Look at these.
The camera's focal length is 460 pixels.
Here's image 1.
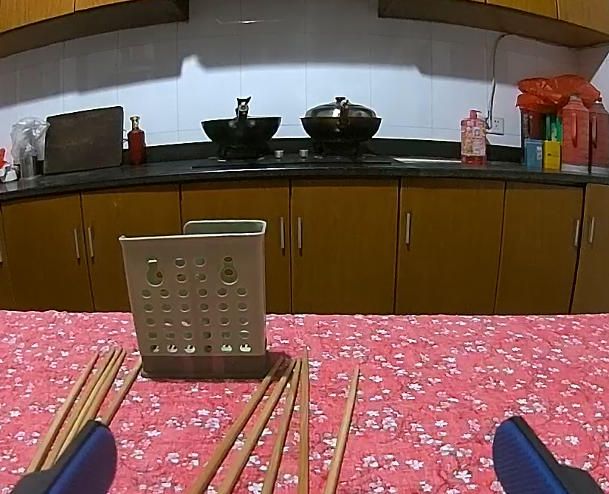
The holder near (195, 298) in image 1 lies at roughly 0.4 meters from the camera.
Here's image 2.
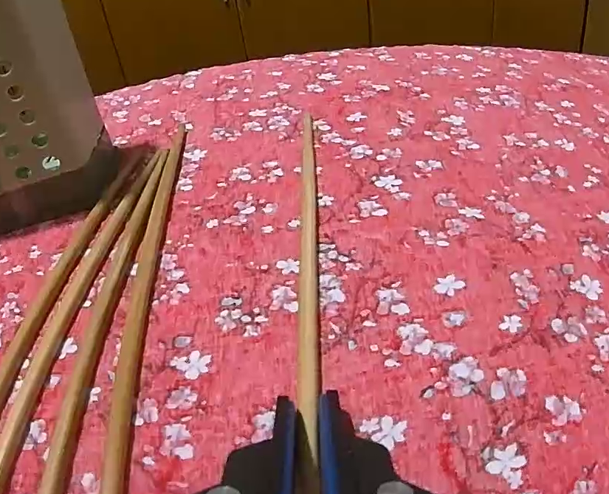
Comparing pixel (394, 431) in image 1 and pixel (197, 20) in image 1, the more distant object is pixel (197, 20) in image 1.
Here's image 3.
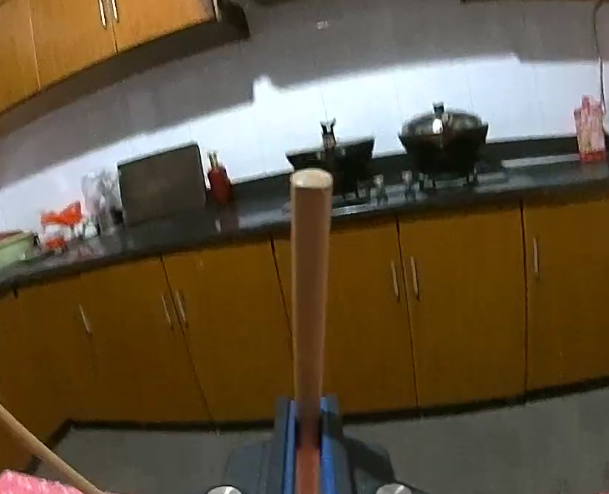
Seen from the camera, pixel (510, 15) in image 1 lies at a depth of 1.7 meters.
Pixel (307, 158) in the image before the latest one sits 0.2 meters from the camera.
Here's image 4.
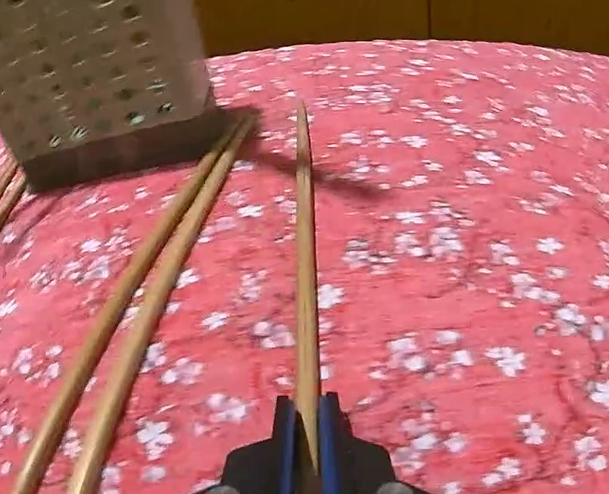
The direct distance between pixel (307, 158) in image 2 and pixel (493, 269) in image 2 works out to 0.1 meters.
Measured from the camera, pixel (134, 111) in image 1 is 2.0 meters away.
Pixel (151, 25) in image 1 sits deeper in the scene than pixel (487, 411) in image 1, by 1.5 meters.
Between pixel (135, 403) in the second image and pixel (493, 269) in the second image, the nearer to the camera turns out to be pixel (135, 403) in the second image.
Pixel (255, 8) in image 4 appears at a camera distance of 1.2 meters.
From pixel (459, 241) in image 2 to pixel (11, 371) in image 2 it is 0.2 meters.
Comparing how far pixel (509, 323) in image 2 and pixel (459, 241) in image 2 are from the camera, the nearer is pixel (509, 323) in image 2.
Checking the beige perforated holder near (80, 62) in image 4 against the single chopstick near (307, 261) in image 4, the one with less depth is the single chopstick.
